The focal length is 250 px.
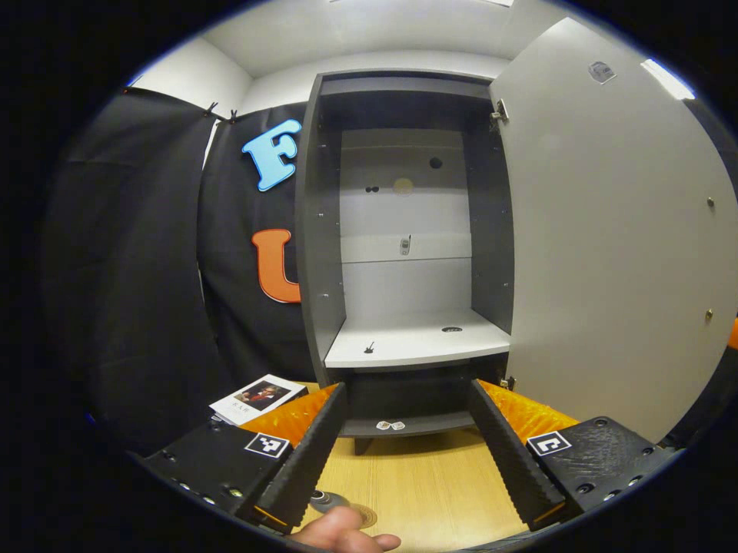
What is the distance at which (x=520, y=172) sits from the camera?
0.991 ft

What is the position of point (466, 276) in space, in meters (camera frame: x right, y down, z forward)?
(0.250, -0.002, 0.600)

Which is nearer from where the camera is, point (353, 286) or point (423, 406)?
point (423, 406)

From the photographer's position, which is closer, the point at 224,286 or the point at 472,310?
the point at 472,310

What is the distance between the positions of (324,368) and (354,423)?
0.187m

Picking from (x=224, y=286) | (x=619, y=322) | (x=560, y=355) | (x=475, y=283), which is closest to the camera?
(x=619, y=322)

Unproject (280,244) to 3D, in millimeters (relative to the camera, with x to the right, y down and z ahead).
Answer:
(-312, -124, 812)

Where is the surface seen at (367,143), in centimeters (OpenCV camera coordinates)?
(-2.0, -41.6, 58.8)

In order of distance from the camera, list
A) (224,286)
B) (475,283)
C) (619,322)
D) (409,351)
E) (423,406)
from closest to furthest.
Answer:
(619,322) → (409,351) → (423,406) → (475,283) → (224,286)

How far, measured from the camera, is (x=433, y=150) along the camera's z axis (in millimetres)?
580

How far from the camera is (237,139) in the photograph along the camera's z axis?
0.793 m

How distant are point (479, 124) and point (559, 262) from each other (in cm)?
42.4

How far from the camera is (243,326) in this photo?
32.59 inches

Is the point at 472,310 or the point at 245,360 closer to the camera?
the point at 472,310

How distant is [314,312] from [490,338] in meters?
0.313

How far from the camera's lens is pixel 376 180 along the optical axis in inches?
23.49

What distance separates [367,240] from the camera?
0.606 m

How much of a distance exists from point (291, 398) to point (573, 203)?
73.2cm

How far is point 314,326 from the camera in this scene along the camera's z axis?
1.185ft

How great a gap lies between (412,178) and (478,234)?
0.241 meters

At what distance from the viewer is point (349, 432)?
395 millimetres

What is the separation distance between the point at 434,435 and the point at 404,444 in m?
0.083

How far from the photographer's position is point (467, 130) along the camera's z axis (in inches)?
20.07
